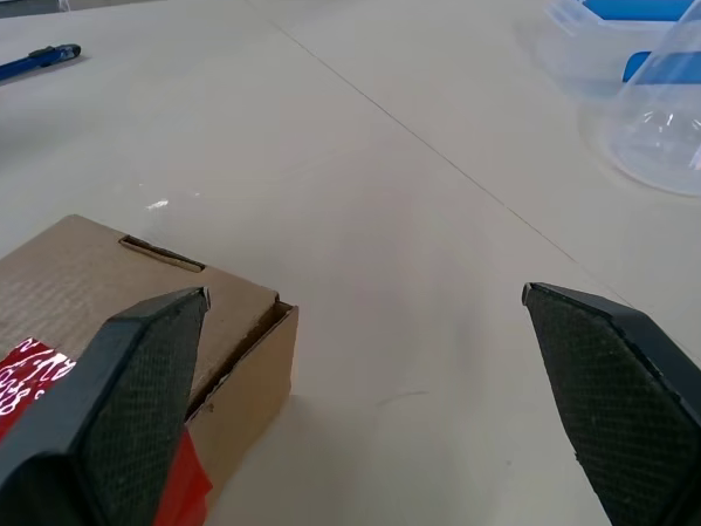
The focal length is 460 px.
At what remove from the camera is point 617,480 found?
0.069 meters

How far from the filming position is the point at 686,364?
0.209 ft

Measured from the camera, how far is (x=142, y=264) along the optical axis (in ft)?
0.467

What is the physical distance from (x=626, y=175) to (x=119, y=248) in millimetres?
299

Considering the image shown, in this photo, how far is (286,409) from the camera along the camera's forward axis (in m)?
0.170

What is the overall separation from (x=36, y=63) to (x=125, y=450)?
426mm

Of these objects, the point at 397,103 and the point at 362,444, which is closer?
the point at 362,444

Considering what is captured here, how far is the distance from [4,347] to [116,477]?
0.083 metres

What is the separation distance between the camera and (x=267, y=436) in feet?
0.533

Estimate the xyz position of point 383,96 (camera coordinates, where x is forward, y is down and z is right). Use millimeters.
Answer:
(369, -133, 26)

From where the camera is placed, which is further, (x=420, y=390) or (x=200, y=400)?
(x=420, y=390)

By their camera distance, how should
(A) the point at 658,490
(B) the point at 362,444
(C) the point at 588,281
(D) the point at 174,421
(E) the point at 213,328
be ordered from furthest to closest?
(C) the point at 588,281 → (B) the point at 362,444 → (E) the point at 213,328 → (D) the point at 174,421 → (A) the point at 658,490

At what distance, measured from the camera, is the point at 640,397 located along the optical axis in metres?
0.064

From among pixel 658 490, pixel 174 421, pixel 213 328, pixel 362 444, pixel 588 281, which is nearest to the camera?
pixel 658 490

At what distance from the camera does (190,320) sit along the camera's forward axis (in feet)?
0.301

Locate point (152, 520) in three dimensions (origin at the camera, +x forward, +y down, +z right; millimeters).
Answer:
(72, 41, -31)

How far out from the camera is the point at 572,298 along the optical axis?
0.275 ft

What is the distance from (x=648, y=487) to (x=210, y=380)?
0.090 metres

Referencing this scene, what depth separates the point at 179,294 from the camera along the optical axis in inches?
3.64

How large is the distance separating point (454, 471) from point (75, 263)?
14.1 centimetres

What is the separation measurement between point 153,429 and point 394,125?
0.979 ft

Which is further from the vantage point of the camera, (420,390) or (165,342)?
(420,390)

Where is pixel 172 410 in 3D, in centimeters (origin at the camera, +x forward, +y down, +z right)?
(8.1, 2.6, -3.2)
